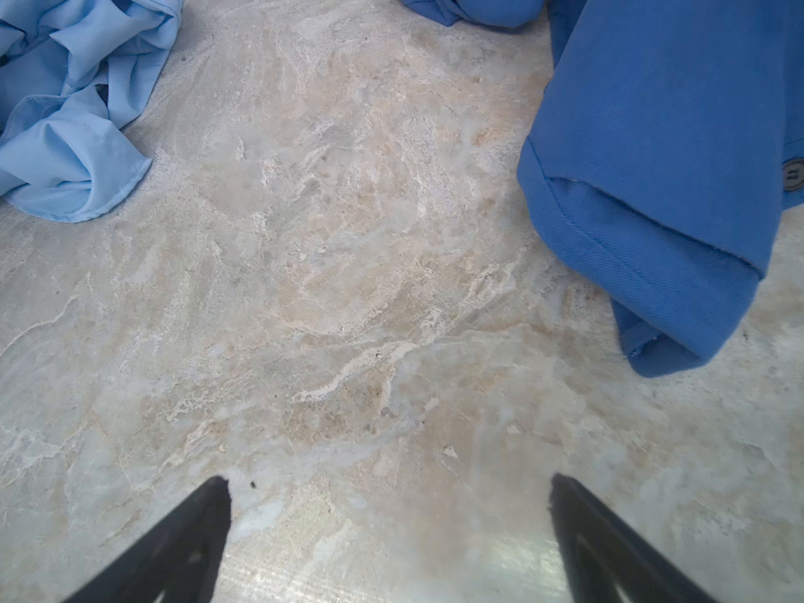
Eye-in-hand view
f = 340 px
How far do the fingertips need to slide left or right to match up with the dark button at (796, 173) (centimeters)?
26.7 cm to the right
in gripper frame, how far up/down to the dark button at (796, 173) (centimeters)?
5.6 cm up
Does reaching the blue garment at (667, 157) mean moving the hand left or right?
right
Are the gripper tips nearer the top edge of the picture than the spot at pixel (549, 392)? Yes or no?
no
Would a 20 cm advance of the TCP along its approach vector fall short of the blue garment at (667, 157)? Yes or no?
no
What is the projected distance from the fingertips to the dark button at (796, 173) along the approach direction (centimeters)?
17.1 cm
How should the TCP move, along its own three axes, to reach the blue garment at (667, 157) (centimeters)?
14.3 cm to the right / 7.0 cm up / 12.6 cm forward
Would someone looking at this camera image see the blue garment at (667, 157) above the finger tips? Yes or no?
yes
